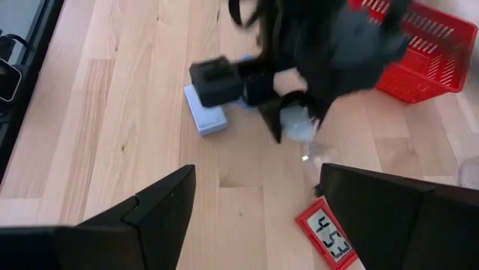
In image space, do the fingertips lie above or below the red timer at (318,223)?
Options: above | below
above
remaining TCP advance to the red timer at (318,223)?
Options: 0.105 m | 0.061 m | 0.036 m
0.105 m
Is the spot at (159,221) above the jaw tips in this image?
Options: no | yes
no
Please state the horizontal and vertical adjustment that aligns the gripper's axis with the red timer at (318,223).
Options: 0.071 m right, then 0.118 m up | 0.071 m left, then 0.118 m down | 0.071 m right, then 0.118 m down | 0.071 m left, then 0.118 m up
0.071 m right, then 0.118 m down
